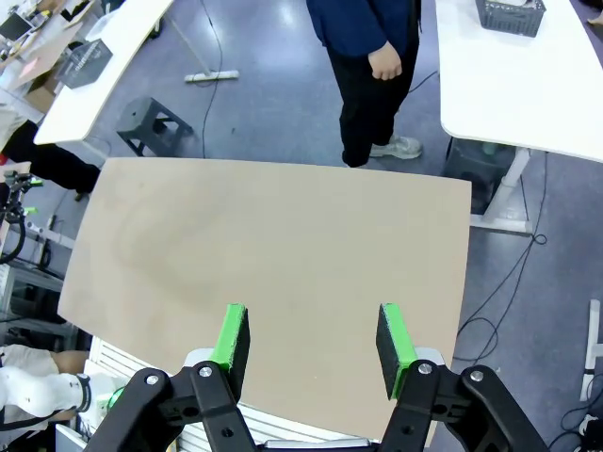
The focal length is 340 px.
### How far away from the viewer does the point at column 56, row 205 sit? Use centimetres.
That's 248.2 centimetres.

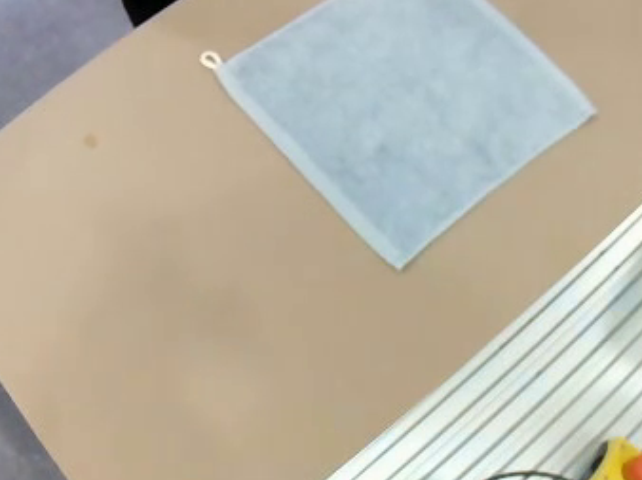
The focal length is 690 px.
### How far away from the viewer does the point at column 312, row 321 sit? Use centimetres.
That's 75.5 centimetres.

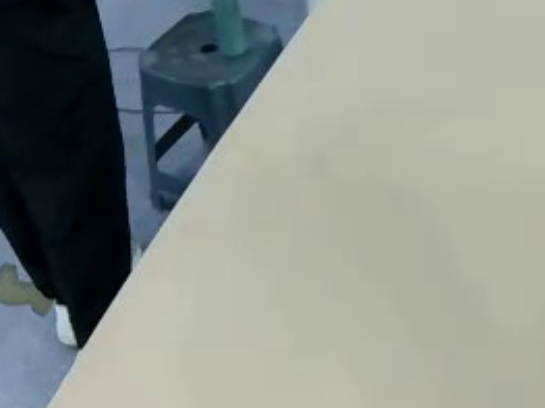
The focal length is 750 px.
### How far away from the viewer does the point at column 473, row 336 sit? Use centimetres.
That's 52.1 centimetres.

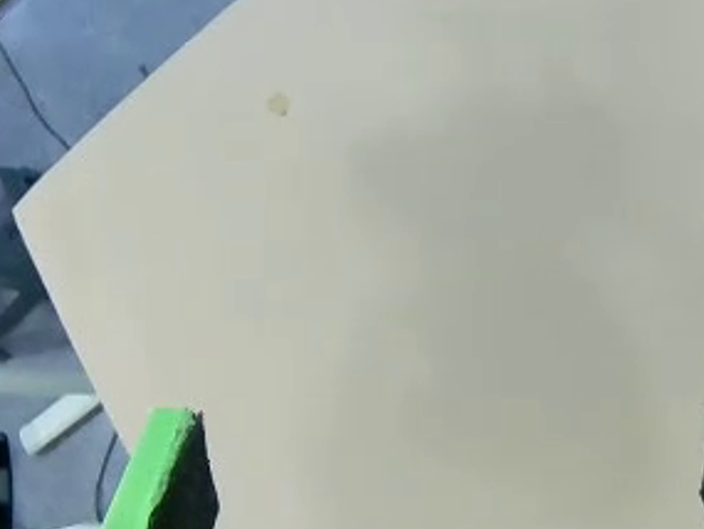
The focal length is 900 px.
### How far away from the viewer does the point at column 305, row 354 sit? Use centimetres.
That's 64.7 centimetres.

